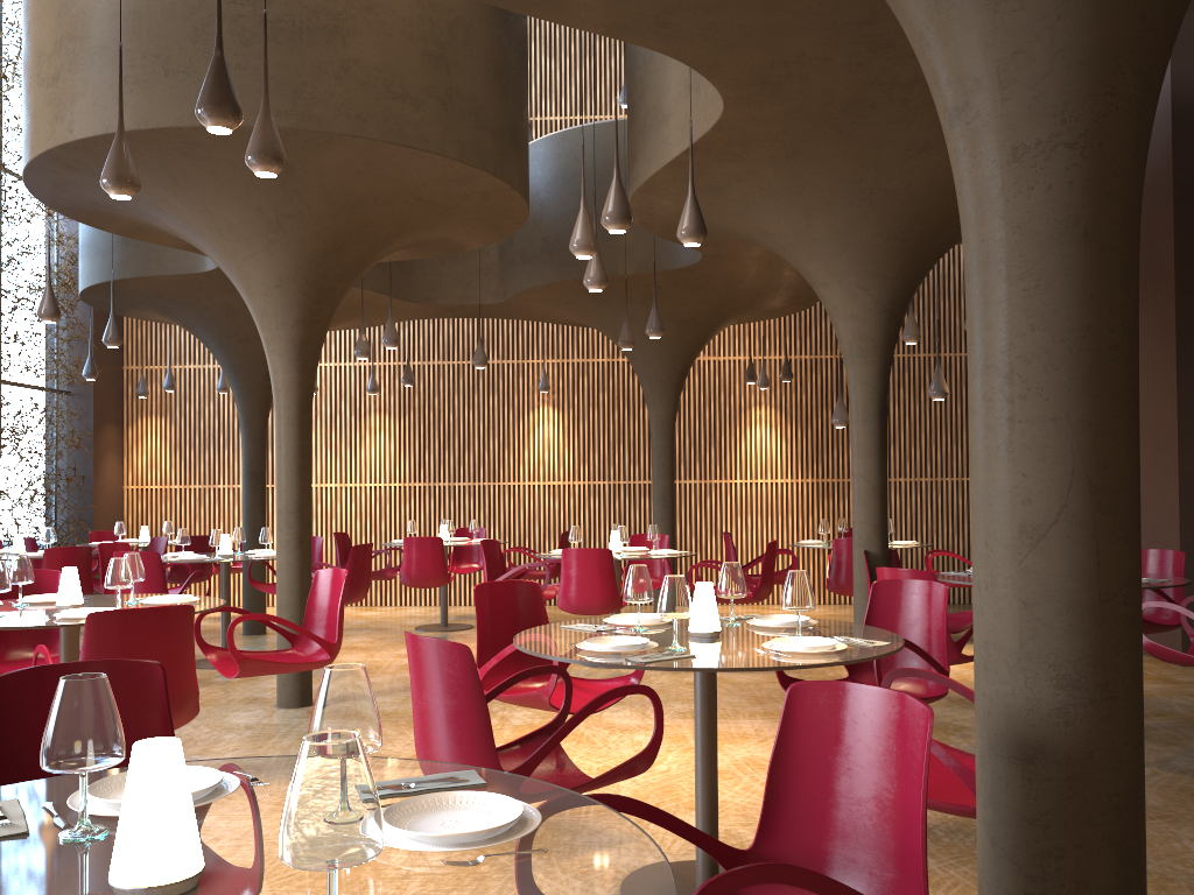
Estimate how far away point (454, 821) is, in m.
1.923
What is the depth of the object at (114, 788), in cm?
215.3
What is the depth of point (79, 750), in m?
1.854
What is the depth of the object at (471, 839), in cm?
193.7
